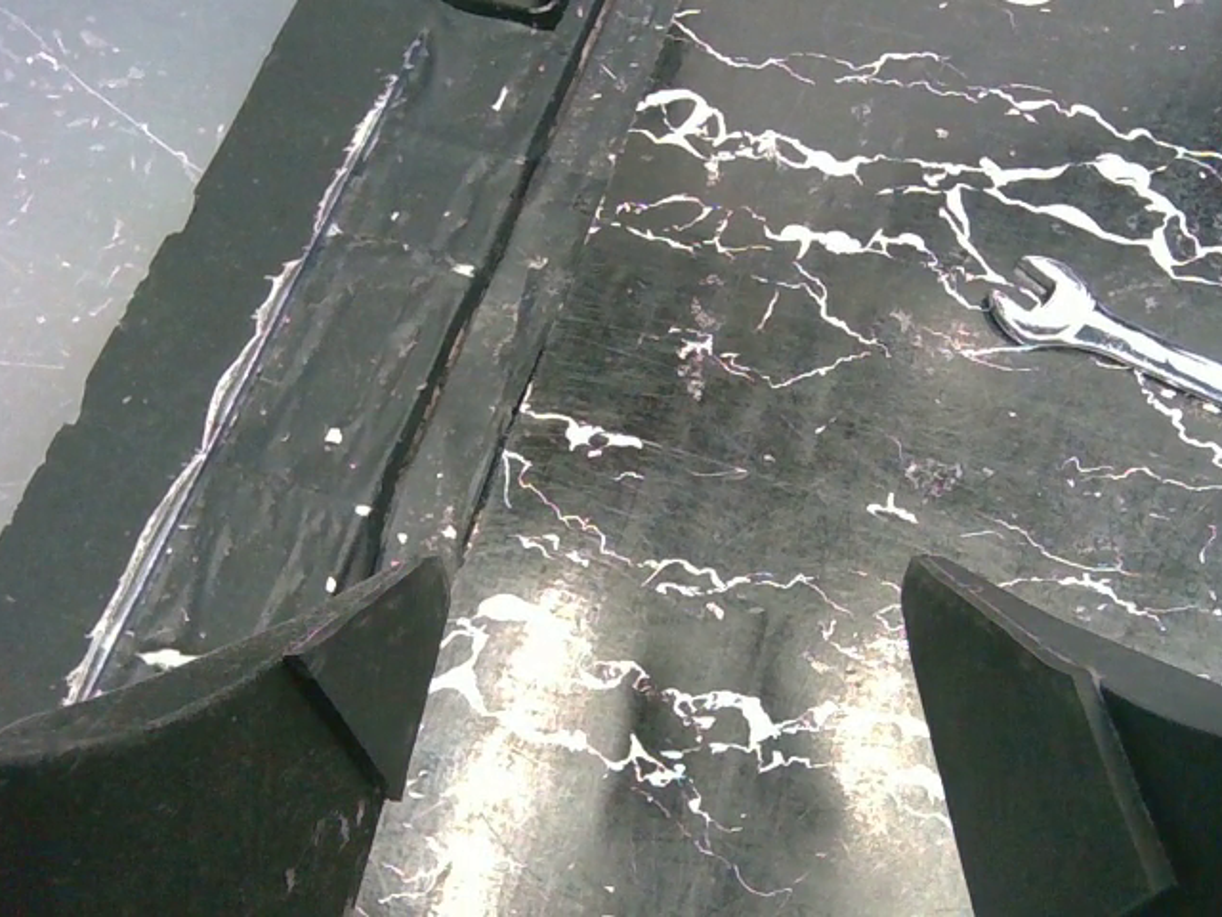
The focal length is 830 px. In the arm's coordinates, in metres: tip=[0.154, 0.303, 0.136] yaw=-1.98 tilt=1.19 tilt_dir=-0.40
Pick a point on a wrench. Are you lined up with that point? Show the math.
Wrench: at (1072, 323)
Going straight down, the gripper lands at: (679, 644)
Gap right in the picture ≈ 0.138 m
Gap up in the picture ≈ 0.108 m
Picture right, in the arm's axes = (cos(yaw), sin(yaw)) = (cos(-1.98), sin(-1.98)) = (-0.398, -0.917)
Picture up, in the arm's axes = (-sin(yaw), cos(yaw)) = (0.917, -0.398)
Move = gap right * picture right + gap up * picture up = 0.138 * (-0.398, -0.917) + 0.108 * (0.917, -0.398) = (0.044, -0.170) m
Target = tip + move = (0.154, 0.303) + (0.044, -0.170) = (0.198, 0.133) m
Length of the move = sqrt(0.044^2 + (-0.170)^2) = 0.176 m
Lined up (within 0.02 m)? 0.176 >= 0.02, so no
